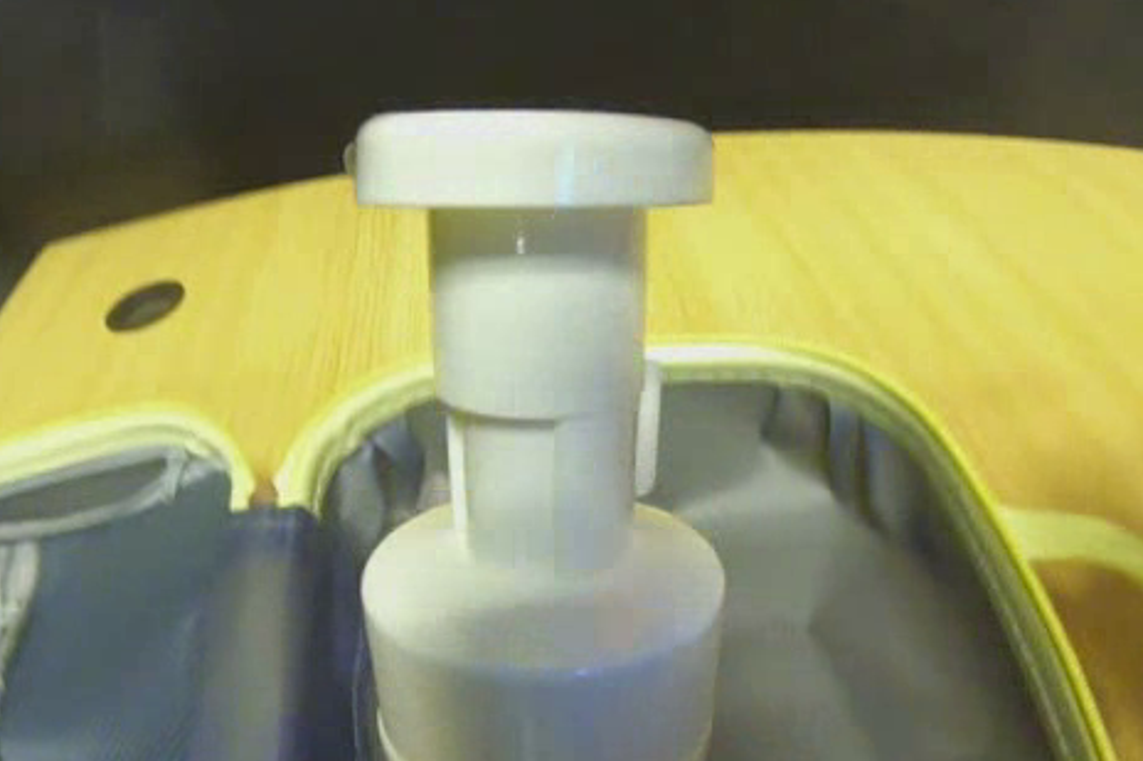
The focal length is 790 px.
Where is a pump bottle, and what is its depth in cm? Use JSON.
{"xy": [540, 668], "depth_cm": 8.5}
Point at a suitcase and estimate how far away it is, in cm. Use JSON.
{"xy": [1072, 693], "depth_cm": 18.3}
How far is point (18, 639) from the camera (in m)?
0.277
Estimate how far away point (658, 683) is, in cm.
9.0
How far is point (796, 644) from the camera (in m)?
0.263
